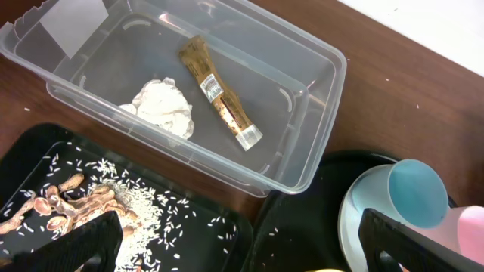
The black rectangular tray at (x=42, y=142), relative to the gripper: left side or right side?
Left, judging by the image.
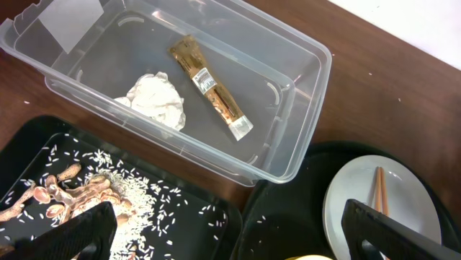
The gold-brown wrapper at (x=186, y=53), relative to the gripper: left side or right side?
Left, judging by the image.
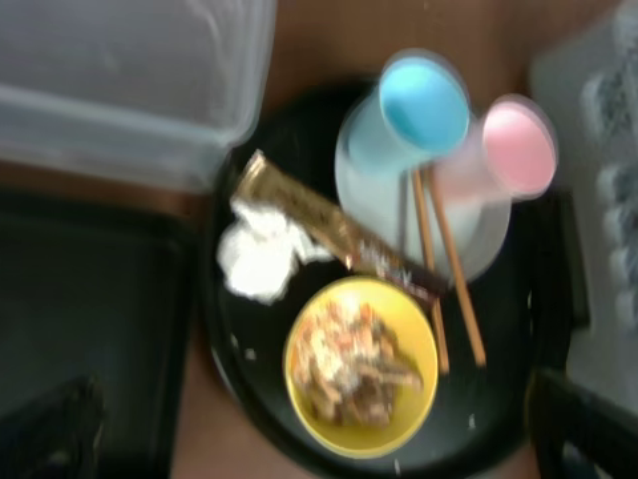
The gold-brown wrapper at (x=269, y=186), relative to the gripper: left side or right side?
Left, judging by the image.
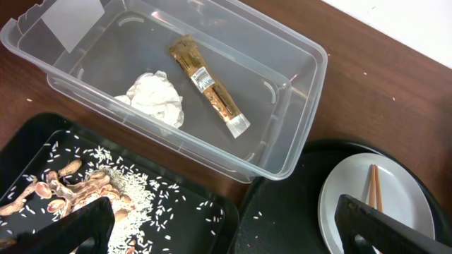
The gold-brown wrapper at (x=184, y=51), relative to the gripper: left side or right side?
Left, judging by the image.
